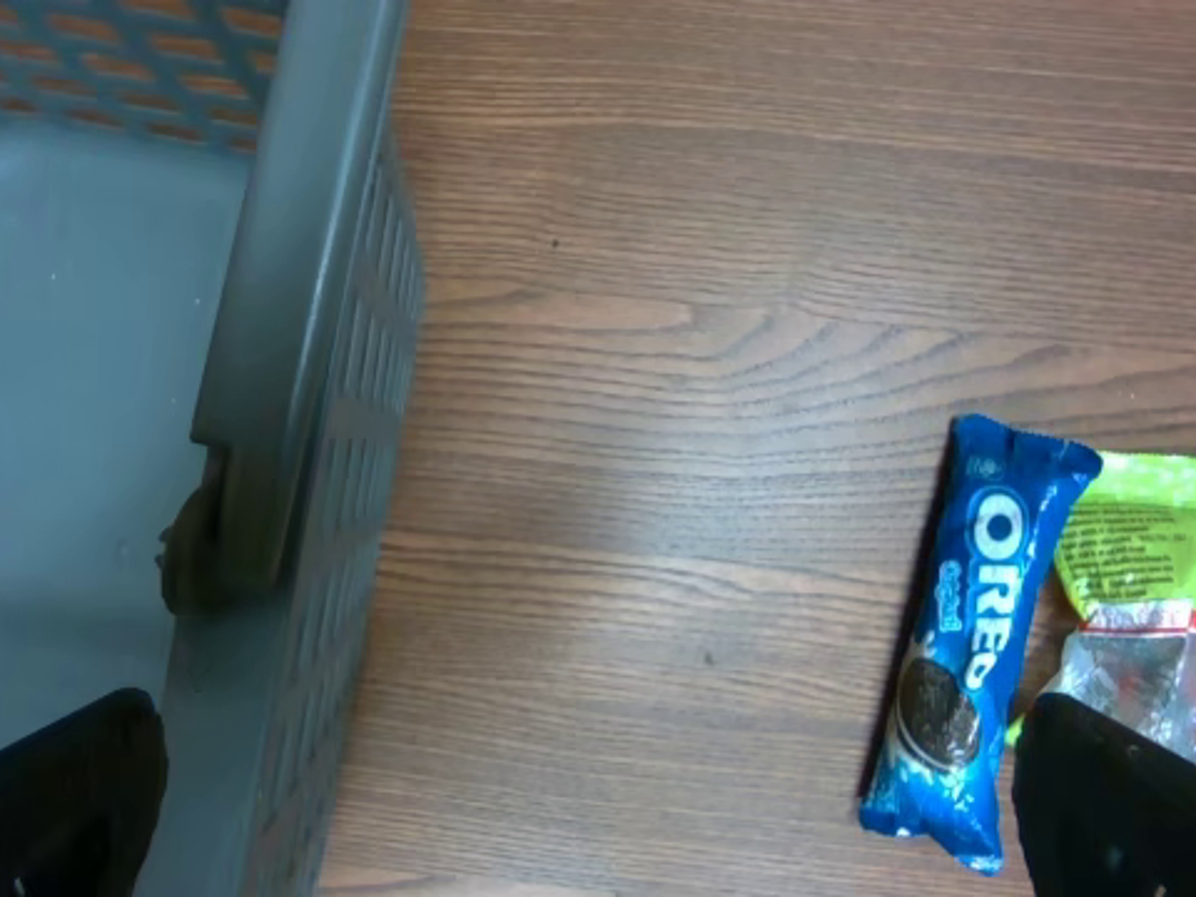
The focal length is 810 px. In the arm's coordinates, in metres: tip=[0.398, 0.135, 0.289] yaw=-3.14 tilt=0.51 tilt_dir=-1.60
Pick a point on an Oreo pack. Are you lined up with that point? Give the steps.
Oreo pack: pixel (1020, 472)
Spot straight below the gripper: (564, 552)
Offset right in the picture ≈ 0.206 m
Offset up in the picture ≈ 0.041 m
Picture right, in the arm's axes = (cos(yaw), sin(yaw)) = (cos(-3.14), sin(-3.14)) = (-1.000, -0.002)
Picture up, in the arm's axes = (-sin(yaw), cos(yaw)) = (0.002, -1.000)
Move = offset right × picture right + offset up × picture up = 0.206 × (-1.000, -0.002) + 0.041 × (0.002, -1.000) = (-0.206, -0.041) m
Target = tip + move = (0.398, 0.135) + (-0.206, -0.041) = (0.192, 0.094) m
Distance to move = √((-0.206)² + (-0.041)²) = 0.210 m
Lined up (within 0.02 m)? 0.210 ≥ 0.02, so no
